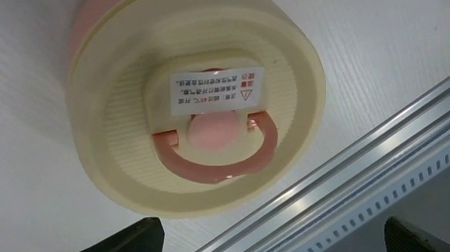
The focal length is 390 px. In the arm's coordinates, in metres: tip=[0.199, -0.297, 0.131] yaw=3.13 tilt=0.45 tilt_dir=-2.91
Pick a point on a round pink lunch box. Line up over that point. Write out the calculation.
Round pink lunch box: pixel (94, 11)
Spot straight below the gripper: (223, 144)
Gap right in the image: about -0.038 m
Gap up in the image: about 0.059 m
Image right, in the arm's axes = (cos(yaw), sin(yaw)) = (cos(3.13), sin(3.13)) = (-1.000, 0.012)
Image up, in the arm's axes = (-sin(yaw), cos(yaw)) = (-0.012, -1.000)
Move = gap right * image right + gap up * image up = -0.038 * (-1.000, 0.012) + 0.059 * (-0.012, -1.000) = (0.037, -0.059) m
Target = tip + move = (0.199, -0.297) + (0.037, -0.059) = (0.236, -0.356) m
Length of the move = sqrt(0.037^2 + (-0.059)^2) = 0.070 m
Lined up to begin with (within 0.02 m)? 0.070 >= 0.02, so no
